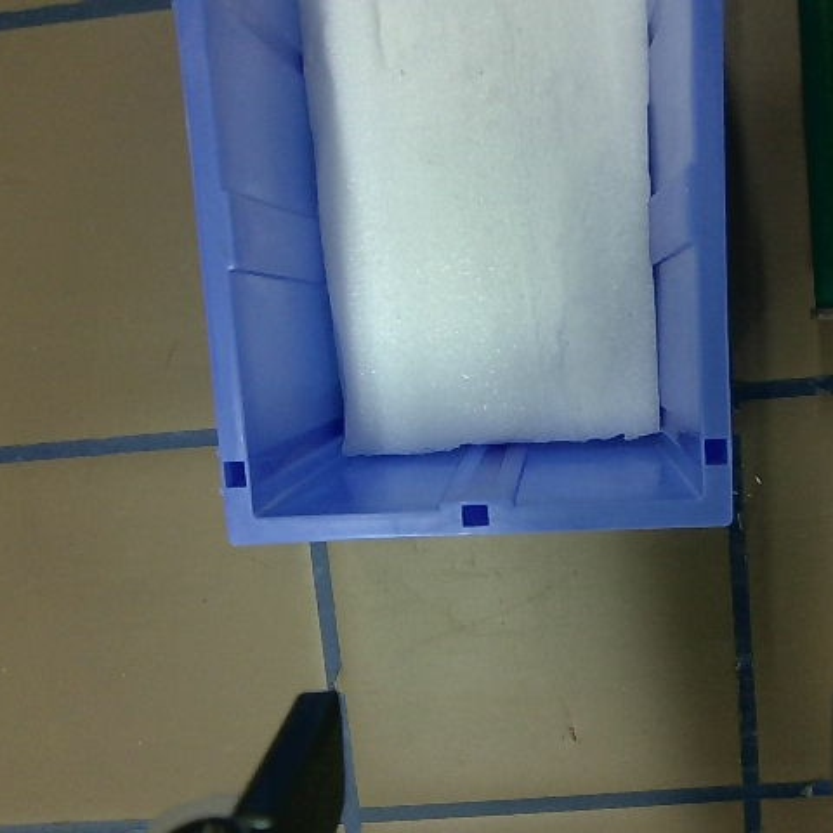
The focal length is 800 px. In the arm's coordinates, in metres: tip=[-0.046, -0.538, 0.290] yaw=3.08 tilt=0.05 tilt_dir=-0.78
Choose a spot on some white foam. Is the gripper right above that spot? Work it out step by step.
White foam: pixel (481, 131)
Where the gripper would land: (566, 530)
Gap right in the image ≈ -0.038 m
Gap up in the image ≈ 0.181 m
Image right, in the arm's axes = (cos(yaw), sin(yaw)) = (cos(3.08), sin(3.08)) = (-0.998, 0.062)
Image up, in the arm's axes = (-sin(yaw), cos(yaw)) = (-0.062, -0.998)
Move = gap right · image right + gap up · image up = -0.038 · (-0.998, 0.062) + 0.181 · (-0.062, -0.998) = (0.027, -0.183) m
Goal = tip + move = (-0.046, -0.538) + (0.027, -0.183) = (-0.019, -0.721) m
Length of the move = √(0.027² + (-0.183)²) = 0.185 m
Lined up (within 0.02 m)? 0.185 ≥ 0.02, so no
